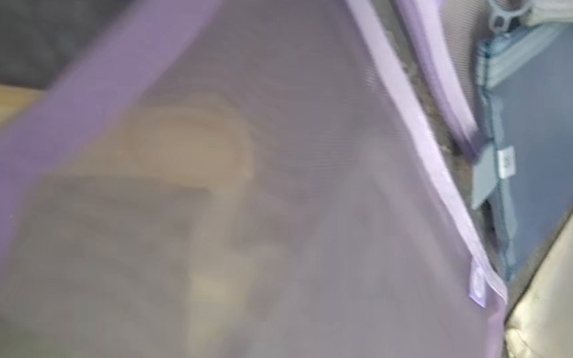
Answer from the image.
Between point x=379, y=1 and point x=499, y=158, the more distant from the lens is point x=499, y=158.
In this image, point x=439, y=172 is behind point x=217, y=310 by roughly 40mm.
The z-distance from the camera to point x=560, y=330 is 264mm.
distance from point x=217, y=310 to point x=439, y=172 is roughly 100mm
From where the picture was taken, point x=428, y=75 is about 161mm away.
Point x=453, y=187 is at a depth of 183mm.
